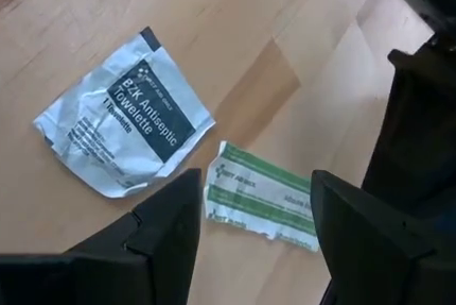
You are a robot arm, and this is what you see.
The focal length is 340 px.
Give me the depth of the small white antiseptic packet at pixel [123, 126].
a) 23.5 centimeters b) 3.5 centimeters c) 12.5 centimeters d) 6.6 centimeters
c
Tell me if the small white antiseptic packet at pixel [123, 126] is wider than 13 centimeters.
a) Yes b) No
b
